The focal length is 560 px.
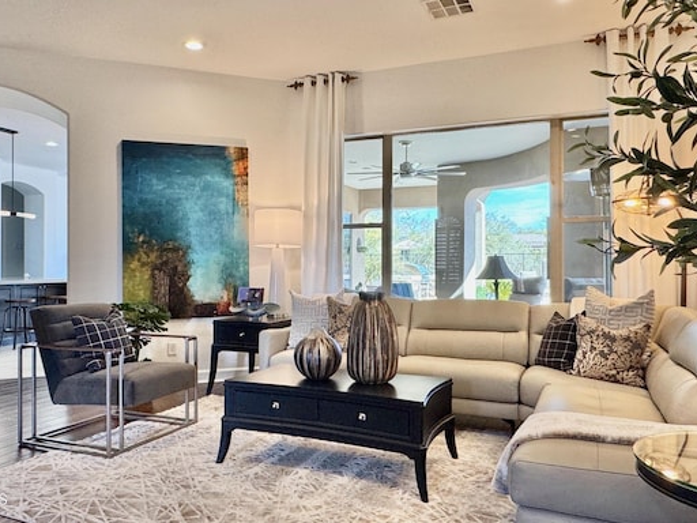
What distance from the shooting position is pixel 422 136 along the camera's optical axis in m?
5.46

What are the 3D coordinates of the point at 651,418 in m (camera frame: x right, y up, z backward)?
(1.44, -0.75, -2.64)

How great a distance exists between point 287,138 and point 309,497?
157 inches

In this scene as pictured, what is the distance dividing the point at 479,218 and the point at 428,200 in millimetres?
547

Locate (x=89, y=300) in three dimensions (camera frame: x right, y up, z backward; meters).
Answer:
(-2.40, -0.36, -5.20)

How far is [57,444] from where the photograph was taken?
346 cm

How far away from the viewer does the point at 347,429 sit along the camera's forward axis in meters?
2.91

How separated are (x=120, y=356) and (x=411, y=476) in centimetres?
182

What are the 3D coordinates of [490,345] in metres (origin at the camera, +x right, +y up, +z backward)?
(1.07, -0.63, -4.19)

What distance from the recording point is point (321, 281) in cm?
551

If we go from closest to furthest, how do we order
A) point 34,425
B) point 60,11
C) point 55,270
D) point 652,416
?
point 652,416 < point 34,425 < point 60,11 < point 55,270

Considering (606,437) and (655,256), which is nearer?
(606,437)

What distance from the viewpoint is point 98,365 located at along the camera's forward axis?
3.64 m

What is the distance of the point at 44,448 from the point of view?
3406mm

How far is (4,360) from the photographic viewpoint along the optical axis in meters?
6.75

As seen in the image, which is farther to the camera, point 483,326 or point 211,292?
point 211,292

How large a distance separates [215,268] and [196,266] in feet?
0.60

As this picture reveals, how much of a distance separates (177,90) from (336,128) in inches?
63.1

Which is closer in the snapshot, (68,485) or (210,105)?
(68,485)

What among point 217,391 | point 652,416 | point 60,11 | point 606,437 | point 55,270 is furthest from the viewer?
point 55,270

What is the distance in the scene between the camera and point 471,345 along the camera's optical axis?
13.9 feet

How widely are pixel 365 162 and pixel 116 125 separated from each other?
2431 mm

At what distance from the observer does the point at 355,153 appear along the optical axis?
19.0 feet
